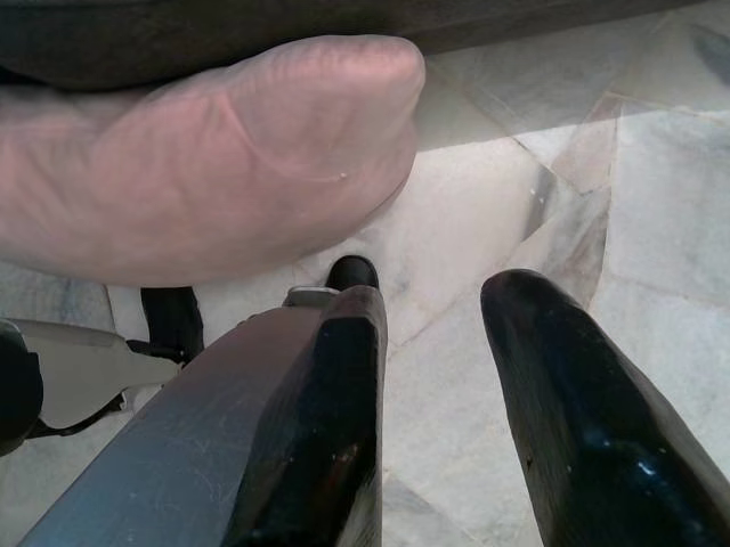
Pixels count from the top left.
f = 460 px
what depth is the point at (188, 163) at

33.7 centimeters

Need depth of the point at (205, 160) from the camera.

33.8 centimeters

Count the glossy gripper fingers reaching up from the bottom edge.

Two

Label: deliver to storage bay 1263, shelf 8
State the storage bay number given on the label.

The storage bay number is 1263.

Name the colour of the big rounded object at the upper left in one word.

Pink

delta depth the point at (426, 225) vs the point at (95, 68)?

33.2 centimeters

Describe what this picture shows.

Two dark gripper fingers point over a pale, marble-like tiled floor, with a rounded pinkish object at the upper left and a grey panel at the lower left.

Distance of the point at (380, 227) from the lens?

62.9 centimeters

